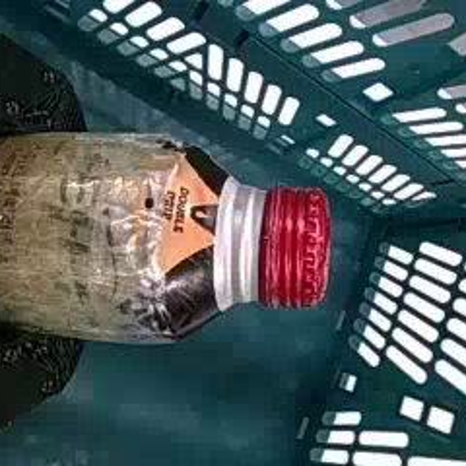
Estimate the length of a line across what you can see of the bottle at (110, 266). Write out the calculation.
Actual size ≈ 6.7 cm
Edge pixels: (110, 134), (110, 340)
Apparent size = 340 − 134 = 206 px
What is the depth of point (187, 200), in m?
0.12
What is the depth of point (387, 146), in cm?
26.1
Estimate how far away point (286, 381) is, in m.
0.34
